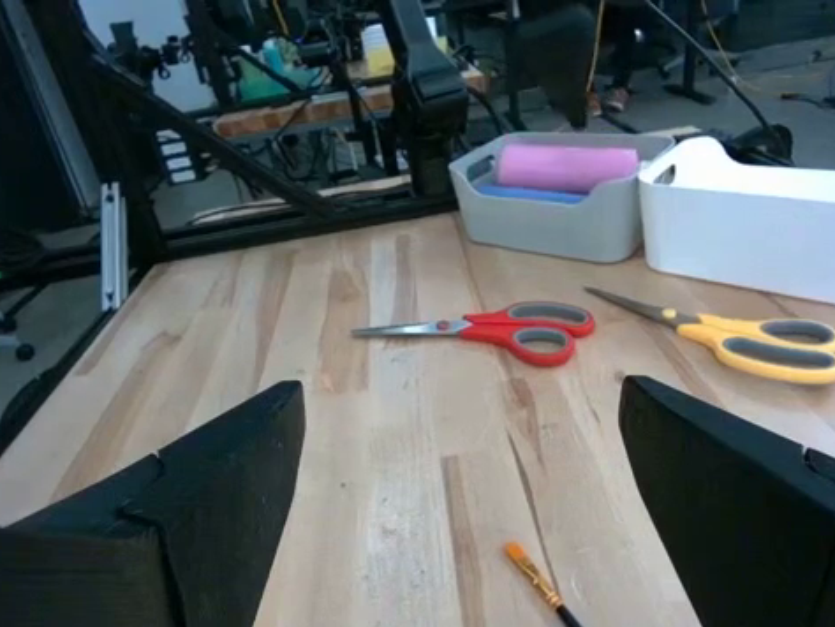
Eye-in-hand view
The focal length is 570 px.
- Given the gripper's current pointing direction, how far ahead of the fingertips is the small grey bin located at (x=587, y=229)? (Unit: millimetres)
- It's 412 millimetres.
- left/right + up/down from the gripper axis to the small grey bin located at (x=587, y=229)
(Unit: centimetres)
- You'd move 13.8 centimetres right and 5.3 centimetres down.
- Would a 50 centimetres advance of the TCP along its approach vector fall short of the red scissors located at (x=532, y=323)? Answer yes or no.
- no
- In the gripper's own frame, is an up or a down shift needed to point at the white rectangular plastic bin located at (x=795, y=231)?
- It's down in the gripper's frame.
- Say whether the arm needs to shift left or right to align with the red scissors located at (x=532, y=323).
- My answer: right.
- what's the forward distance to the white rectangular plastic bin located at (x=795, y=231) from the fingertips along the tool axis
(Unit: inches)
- Roughly 11.9 inches ahead of the tips.
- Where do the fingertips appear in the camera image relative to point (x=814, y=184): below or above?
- The fingertips appear below point (x=814, y=184) in the camera image.
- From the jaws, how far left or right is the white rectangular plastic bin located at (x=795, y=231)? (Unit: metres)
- Estimate: 0.254 metres right.
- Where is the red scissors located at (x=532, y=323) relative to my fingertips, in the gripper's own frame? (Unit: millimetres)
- Go 75 millimetres right, 105 millimetres down and 314 millimetres forward.
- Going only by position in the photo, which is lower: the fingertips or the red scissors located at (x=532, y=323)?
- The fingertips are lower in the photo.
